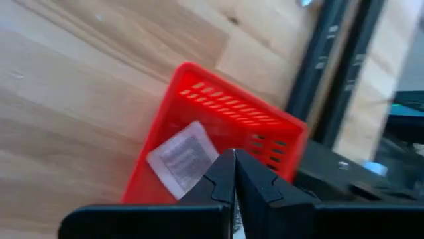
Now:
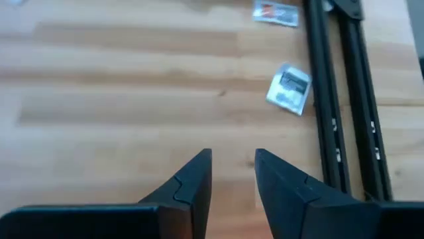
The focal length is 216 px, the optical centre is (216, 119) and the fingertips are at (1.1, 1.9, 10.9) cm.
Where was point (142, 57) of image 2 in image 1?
out of view
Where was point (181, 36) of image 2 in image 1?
out of view
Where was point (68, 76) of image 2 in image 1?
out of view
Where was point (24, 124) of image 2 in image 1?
out of view
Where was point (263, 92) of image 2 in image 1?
out of view
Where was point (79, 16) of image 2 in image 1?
out of view
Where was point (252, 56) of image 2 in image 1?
out of view
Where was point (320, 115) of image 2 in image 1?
[320, 18]
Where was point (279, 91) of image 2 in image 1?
out of view
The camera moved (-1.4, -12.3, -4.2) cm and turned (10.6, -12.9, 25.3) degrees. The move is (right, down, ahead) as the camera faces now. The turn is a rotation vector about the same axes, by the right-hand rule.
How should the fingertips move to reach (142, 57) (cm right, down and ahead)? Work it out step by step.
Match in image 1: out of view, so can't triangulate
Depth ≈ 25.6 cm
Right of the camera = (x - centre x) · depth / focal length = (142 - 216) · 25.6 / 216 = -8.8 cm
Down from the camera = (y - centre y) · depth / focal length = (57 - 119) · 25.6 / 216 = -7.3 cm
From the fingertips = (right, down, depth) - fingertips = (-8.8, -7.3, 25.6) - (1.1, 1.9, 10.9) = (-9.9, -9.2, 14.7) cm
Would the fingertips close on that exact spot? no
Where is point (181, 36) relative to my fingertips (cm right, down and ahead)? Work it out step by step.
Match in image 1: out of view, so can't triangulate
Depth ≈ 27.3 cm
Right of the camera = (x - centre x) · depth / focal length = (181 - 216) · 27.3 / 216 = -4.4 cm
Down from the camera = (y - centre y) · depth / focal length = (36 - 119) · 27.3 / 216 = -10.5 cm
From the fingertips = (right, down, depth) - fingertips = (-4.4, -10.5, 27.3) - (1.1, 1.9, 10.9) = (-5.5, -12.4, 16.4) cm
Would the fingertips close on that exact spot? no
